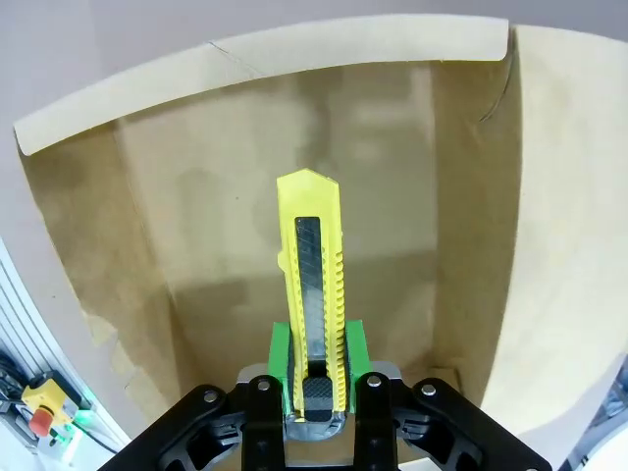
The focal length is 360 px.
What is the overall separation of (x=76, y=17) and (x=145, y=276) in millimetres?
162

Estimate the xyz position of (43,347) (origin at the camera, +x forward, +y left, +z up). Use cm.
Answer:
(42.3, 42.0, -16.2)

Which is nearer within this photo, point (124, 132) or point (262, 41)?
point (262, 41)

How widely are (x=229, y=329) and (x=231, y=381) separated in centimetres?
5.4

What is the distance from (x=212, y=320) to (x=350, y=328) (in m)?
0.130

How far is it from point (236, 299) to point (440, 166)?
0.150 metres

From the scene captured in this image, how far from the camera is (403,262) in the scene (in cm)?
22.2

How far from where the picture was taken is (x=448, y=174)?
18.0 centimetres

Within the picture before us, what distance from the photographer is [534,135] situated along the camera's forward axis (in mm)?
103

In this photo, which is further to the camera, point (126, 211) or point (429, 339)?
point (429, 339)

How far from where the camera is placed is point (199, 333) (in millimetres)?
238

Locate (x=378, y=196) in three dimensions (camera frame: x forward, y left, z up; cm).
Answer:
(20.1, -3.7, 2.7)

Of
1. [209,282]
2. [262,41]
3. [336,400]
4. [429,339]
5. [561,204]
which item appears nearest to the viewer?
[262,41]

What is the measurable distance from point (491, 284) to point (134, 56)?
8.46 inches

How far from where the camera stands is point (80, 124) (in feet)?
0.315

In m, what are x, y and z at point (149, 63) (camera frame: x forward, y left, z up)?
(0.087, 0.048, 0.053)

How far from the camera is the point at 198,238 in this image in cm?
20.7

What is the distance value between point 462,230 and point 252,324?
0.148 meters

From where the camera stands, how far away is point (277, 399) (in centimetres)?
9.6

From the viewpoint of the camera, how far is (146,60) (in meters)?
0.158

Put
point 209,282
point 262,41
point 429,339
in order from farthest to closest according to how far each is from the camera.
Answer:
1. point 429,339
2. point 209,282
3. point 262,41

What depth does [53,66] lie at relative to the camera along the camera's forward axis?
0.151 m

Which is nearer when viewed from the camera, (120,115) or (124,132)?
(120,115)
